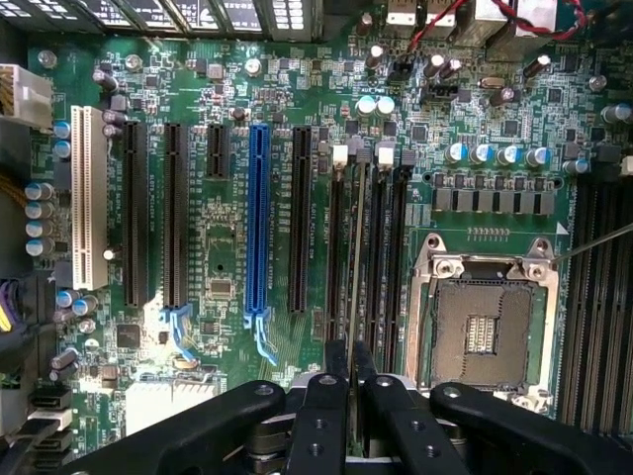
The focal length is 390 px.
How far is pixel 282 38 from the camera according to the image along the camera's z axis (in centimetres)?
18.4

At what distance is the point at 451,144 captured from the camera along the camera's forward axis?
0.191 meters

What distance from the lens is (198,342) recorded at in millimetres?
200

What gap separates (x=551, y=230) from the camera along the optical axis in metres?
0.196

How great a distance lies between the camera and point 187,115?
0.623 feet

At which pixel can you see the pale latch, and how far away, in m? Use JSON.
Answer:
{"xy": [340, 154], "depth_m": 0.176}

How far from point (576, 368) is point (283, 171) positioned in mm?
182

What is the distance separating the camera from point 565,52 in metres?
0.190

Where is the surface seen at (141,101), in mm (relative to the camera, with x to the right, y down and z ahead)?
(-84, -68, 188)

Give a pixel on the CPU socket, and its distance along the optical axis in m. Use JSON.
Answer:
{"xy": [485, 326], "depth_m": 0.199}

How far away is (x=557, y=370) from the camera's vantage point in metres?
0.202

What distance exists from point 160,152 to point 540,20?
0.179 m

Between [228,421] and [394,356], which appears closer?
[228,421]

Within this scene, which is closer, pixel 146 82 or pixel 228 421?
pixel 228 421

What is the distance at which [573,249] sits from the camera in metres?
0.197

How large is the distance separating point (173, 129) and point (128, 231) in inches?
2.08

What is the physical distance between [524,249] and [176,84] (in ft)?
0.630

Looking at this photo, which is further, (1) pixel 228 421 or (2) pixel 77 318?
(2) pixel 77 318

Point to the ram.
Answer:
(355, 257)

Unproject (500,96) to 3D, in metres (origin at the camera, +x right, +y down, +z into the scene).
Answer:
(0.087, -0.068, 0.181)

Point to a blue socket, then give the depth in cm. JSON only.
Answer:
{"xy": [259, 218], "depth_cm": 18.7}
